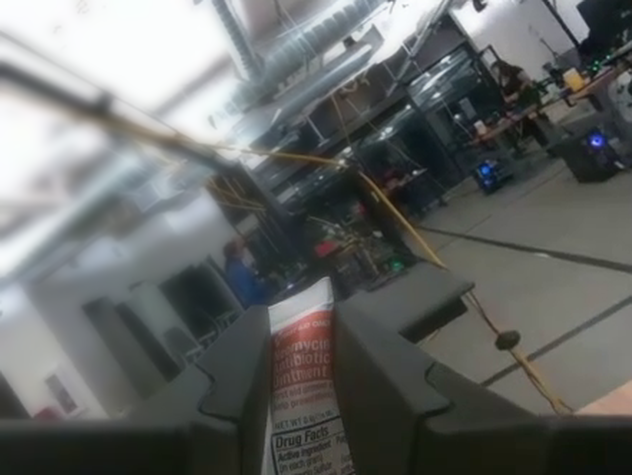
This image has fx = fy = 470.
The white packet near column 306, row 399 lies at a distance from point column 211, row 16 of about 373 cm.
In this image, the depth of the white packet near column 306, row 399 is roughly 10 cm.
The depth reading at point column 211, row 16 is 335 cm.
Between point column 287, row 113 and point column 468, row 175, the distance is 246 cm.
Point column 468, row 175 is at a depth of 609 cm.
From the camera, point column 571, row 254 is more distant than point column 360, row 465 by 342 cm.
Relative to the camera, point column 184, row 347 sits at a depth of 515 cm.
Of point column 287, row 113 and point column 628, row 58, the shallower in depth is point column 628, row 58.
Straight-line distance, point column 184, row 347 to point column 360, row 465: 543 cm.
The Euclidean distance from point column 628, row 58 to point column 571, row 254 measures 179 cm.
